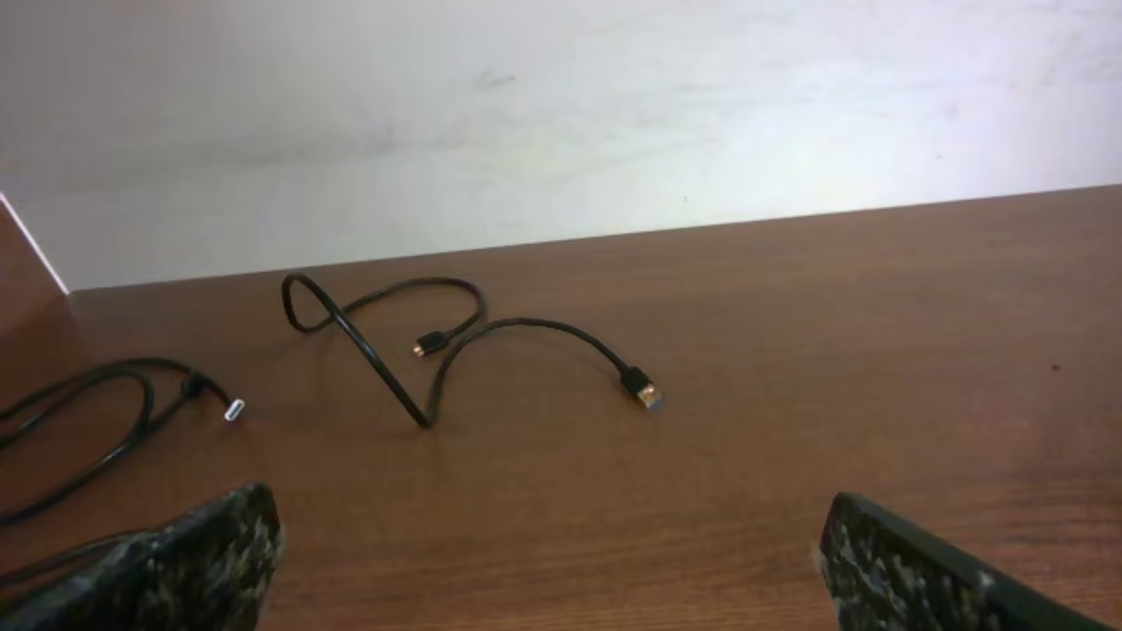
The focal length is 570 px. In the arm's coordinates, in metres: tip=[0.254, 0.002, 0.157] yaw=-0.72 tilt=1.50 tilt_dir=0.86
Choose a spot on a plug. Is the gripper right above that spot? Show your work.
Plug: pixel (644, 389)
Spot straight below the gripper: below the picture
Error right in the picture ≈ 0.036 m
Error up in the picture ≈ 0.238 m
Picture right, in the arm's axes = (cos(yaw), sin(yaw)) = (cos(-0.72), sin(-0.72)) = (0.752, -0.659)
Picture up, in the arm's axes = (-sin(yaw), cos(yaw)) = (0.659, 0.752)
Move = error right · picture right + error up · picture up = 0.036 · (0.752, -0.659) + 0.238 · (0.659, 0.752) = (0.184, 0.155) m
Target = tip + move = (0.254, 0.002) + (0.184, 0.155) = (0.438, 0.157) m
Length of the move = √(0.184² + 0.155²) = 0.241 m
Lined up (within 0.02 m)? 0.241 ≥ 0.02, so no
